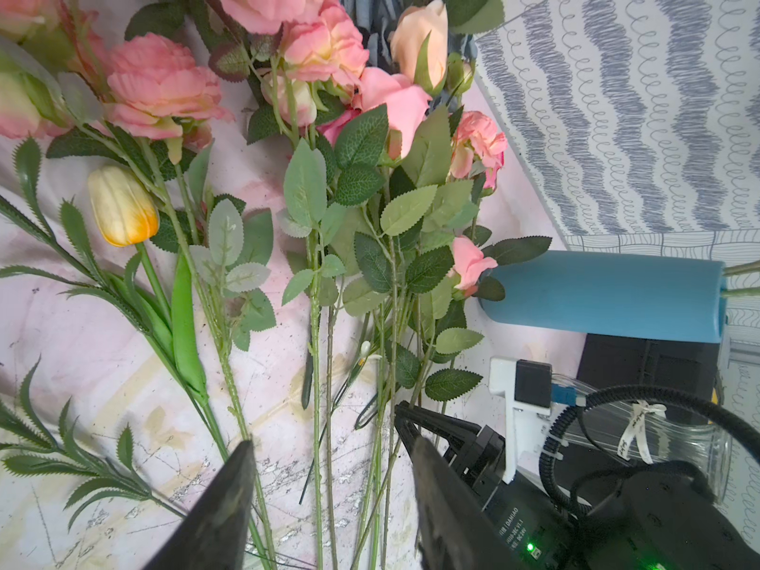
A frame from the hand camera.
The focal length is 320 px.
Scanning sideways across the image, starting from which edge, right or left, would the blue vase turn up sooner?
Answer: right
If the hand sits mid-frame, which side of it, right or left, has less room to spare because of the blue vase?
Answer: right
